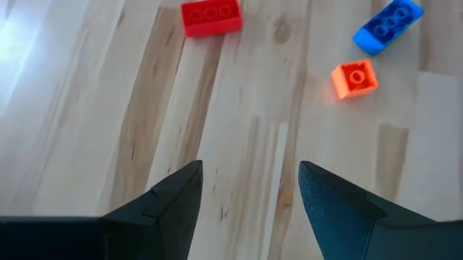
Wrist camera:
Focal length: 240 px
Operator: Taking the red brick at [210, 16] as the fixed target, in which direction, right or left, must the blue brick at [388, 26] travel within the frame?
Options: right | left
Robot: left
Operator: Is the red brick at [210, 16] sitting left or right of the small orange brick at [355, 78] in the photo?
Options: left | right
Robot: left
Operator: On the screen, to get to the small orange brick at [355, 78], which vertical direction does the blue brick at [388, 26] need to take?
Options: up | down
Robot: down
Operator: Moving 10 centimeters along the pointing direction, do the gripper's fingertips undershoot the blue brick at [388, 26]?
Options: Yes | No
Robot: Yes
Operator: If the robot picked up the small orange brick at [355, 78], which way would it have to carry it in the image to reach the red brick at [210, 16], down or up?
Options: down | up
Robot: up
